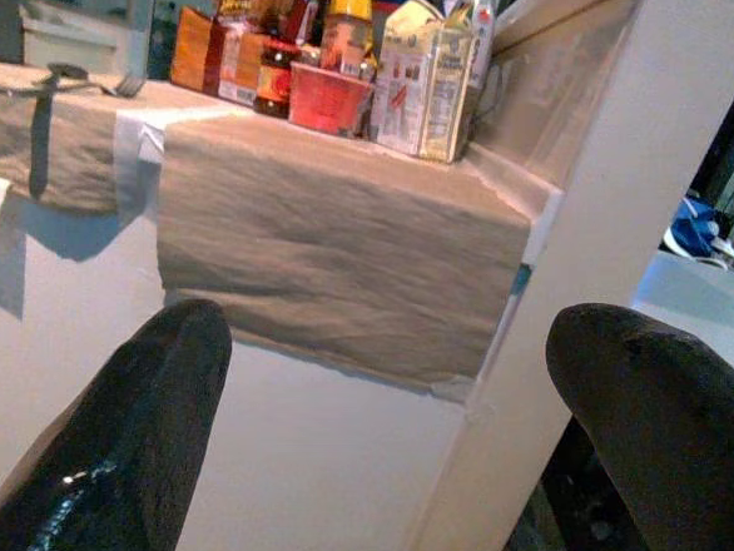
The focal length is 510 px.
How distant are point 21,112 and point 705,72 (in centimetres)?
55.2

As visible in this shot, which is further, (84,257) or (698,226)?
(698,226)

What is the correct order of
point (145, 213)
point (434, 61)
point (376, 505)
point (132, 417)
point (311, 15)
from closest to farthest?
1. point (132, 417)
2. point (145, 213)
3. point (376, 505)
4. point (434, 61)
5. point (311, 15)

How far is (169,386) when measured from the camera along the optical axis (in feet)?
0.228

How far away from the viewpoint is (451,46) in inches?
27.30

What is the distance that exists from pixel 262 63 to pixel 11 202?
1.414 feet

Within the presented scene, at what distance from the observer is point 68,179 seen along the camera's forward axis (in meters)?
0.439

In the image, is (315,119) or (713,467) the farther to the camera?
(315,119)

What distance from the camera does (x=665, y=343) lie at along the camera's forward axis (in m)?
0.076

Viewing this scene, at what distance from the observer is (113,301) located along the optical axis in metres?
0.506

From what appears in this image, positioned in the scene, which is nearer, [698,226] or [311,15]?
[311,15]

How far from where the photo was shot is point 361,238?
442 mm

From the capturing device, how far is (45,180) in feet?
1.448

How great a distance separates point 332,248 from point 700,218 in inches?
39.99

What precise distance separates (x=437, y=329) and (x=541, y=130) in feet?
0.784

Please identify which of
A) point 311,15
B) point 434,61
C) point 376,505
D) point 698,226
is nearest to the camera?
point 376,505

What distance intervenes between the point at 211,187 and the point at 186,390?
0.385m

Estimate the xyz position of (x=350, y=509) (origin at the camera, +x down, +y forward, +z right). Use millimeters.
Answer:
(268, 573, -20)

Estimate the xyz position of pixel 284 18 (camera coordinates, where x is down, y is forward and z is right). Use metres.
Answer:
(-0.406, 0.787, -0.130)

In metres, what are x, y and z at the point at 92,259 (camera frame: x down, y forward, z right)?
(-0.016, 0.493, -0.274)

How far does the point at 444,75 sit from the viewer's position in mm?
709

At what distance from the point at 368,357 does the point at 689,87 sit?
345mm

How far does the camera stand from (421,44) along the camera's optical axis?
70.0 centimetres
